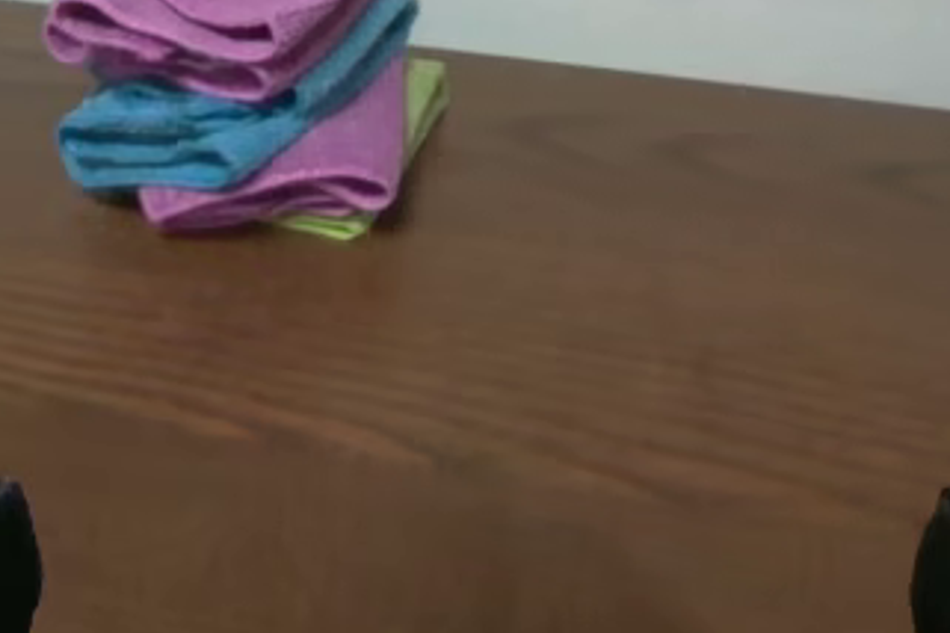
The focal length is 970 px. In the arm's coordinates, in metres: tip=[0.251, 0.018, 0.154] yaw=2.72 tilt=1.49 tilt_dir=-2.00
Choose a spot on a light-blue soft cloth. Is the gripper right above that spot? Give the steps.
Light-blue soft cloth: at (149, 134)
Where the gripper would land: below the picture
Error right in the picture ≈ -0.126 m
Error up in the picture ≈ 0.296 m
Picture right, in the arm's axes = (cos(yaw), sin(yaw)) = (cos(2.72), sin(2.72)) = (-0.912, 0.409)
Picture up, in the arm's axes = (-sin(yaw), cos(yaw)) = (-0.409, -0.912)
Move = error right × picture right + error up × picture up = -0.126 × (-0.912, 0.409) + 0.296 × (-0.409, -0.912) = (-0.006, -0.321) m
Target = tip + move = (0.251, 0.018) + (-0.006, -0.321) = (0.245, -0.303) m
Length of the move = √((-0.006)² + (-0.321)²) = 0.321 m
Lined up (within 0.02 m)? 0.321 ≥ 0.02, so no
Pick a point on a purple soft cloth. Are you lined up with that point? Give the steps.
Purple soft cloth: at (332, 175)
Where the gripper would land: below the picture
Error right in the picture ≈ -0.048 m
Error up in the picture ≈ 0.290 m
Picture right, in the arm's axes = (cos(yaw), sin(yaw)) = (cos(2.72), sin(2.72)) = (-0.912, 0.409)
Picture up, in the arm's axes = (-sin(yaw), cos(yaw)) = (-0.409, -0.912)
Move = error right × picture right + error up × picture up = -0.048 × (-0.912, 0.409) + 0.290 × (-0.409, -0.912) = (-0.075, -0.284) m
Target = tip + move = (0.251, 0.018) + (-0.075, -0.284) = (0.176, -0.266) m
Length of the move = √((-0.075)² + (-0.284)²) = 0.294 m
Lined up (within 0.02 m)? 0.294 ≥ 0.02, so no
